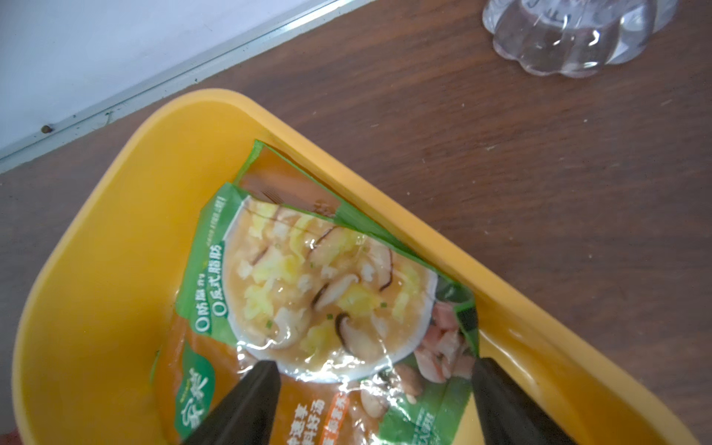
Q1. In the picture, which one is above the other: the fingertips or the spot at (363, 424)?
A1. the fingertips

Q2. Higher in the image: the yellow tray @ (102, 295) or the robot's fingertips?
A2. the yellow tray @ (102, 295)

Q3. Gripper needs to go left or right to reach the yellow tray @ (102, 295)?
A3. left

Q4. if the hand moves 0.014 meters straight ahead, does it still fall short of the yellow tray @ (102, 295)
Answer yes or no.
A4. yes

